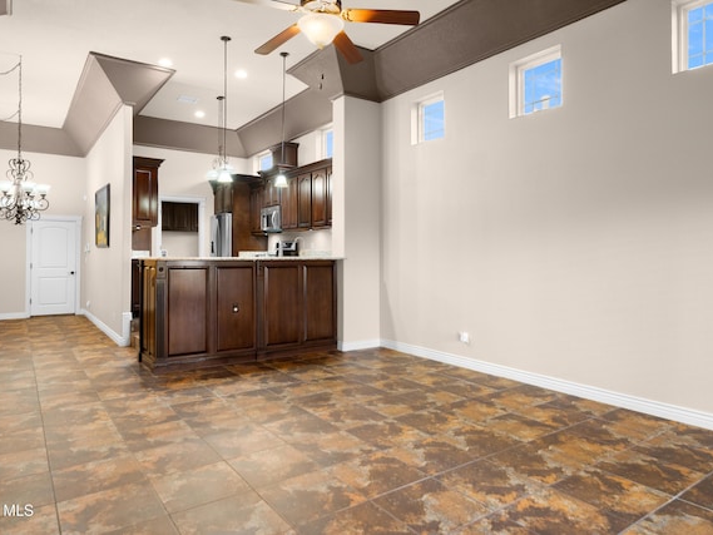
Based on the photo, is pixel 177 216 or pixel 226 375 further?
pixel 177 216

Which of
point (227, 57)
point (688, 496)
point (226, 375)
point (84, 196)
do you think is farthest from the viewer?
point (84, 196)

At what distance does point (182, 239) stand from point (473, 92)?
23.7 ft

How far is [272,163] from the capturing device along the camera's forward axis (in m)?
8.76

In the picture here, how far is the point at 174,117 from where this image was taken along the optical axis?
835cm

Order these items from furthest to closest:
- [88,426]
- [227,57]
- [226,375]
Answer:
[227,57] → [226,375] → [88,426]

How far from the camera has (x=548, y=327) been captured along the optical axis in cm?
435

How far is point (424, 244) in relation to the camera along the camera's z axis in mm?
5614

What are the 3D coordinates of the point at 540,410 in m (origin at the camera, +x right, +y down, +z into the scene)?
(1.40, 1.08, 3.73)

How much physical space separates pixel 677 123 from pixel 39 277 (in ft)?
33.1

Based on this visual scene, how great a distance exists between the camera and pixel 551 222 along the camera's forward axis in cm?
430

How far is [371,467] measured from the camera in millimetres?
2664

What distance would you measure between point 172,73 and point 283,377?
13.8ft

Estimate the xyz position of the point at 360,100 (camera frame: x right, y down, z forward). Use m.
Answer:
(0.05, -2.06, 6.04)

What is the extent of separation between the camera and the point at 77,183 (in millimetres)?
9326

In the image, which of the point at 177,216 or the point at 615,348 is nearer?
the point at 615,348

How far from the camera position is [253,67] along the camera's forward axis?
20.1 ft

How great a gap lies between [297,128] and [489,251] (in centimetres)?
441

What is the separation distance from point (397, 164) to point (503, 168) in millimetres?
1562

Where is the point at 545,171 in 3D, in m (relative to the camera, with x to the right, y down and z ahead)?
(1.67, -0.85, 4.35)

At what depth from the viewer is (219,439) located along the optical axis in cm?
307

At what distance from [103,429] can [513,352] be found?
11.4ft
